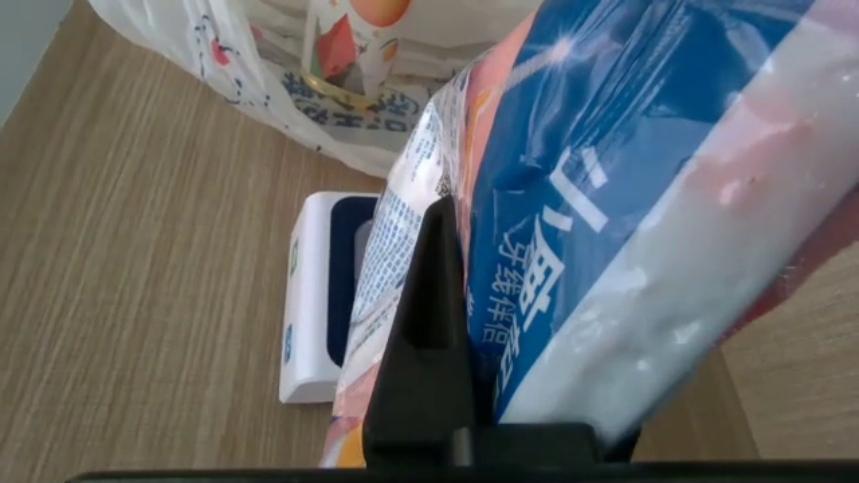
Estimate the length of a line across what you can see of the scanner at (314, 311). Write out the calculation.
Actual size ≈ 10.1 cm
Edges: (294, 402), (340, 193)
Apparent size = √((340 − 294)² + (402 − 193)²) = 214 px
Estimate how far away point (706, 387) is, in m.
0.328
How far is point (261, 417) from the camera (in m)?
0.212
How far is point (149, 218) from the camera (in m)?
0.239
